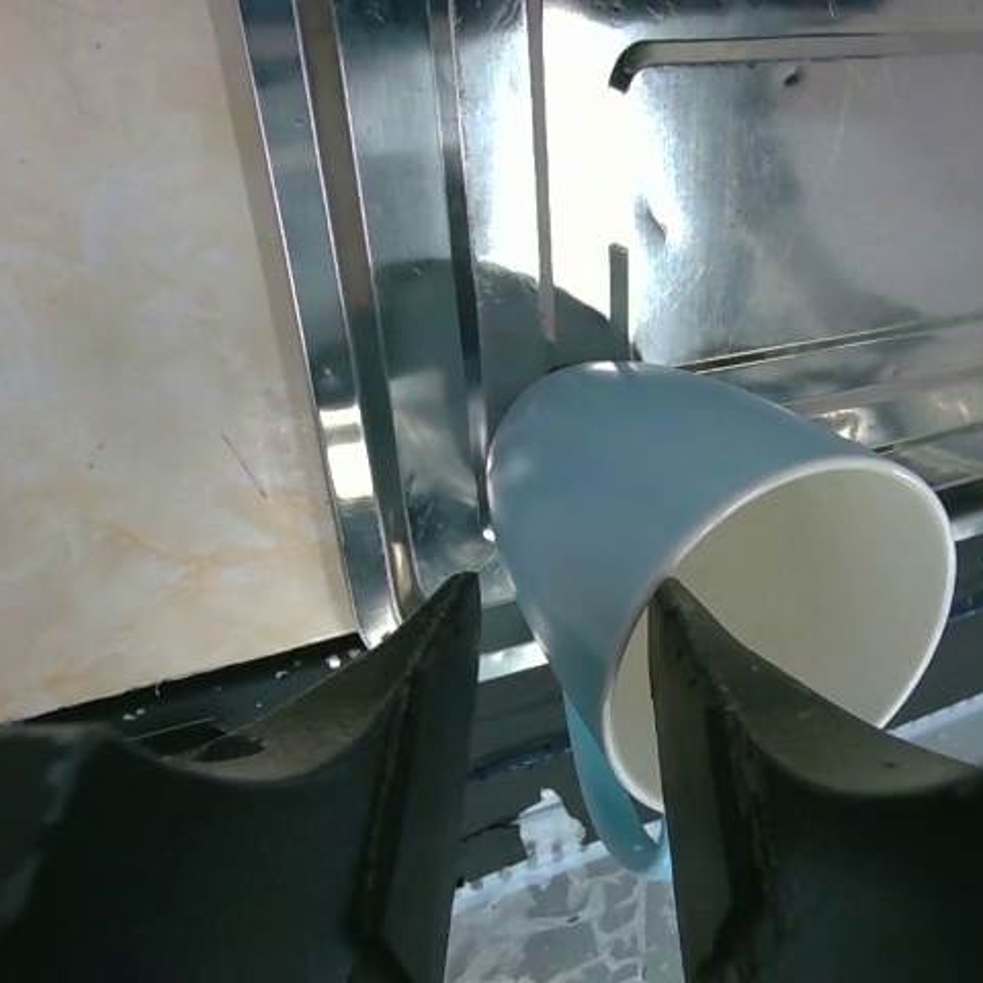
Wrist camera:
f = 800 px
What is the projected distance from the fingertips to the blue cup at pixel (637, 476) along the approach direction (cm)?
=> 1.9 cm
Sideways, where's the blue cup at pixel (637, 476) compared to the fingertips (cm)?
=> 1.4 cm right
